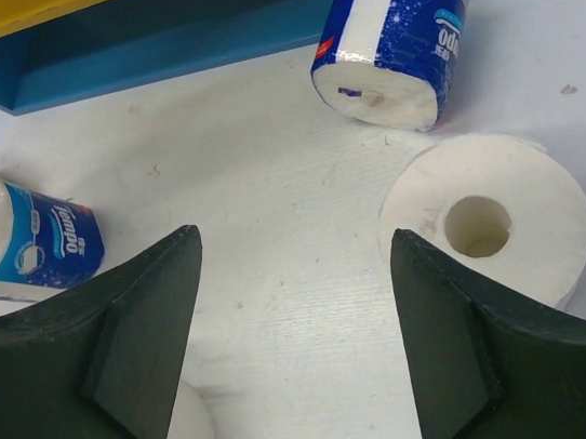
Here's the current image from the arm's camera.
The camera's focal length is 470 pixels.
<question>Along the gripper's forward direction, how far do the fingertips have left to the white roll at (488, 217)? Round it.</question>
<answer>3 inches.</answer>
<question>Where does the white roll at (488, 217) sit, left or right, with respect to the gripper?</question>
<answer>Right.</answer>
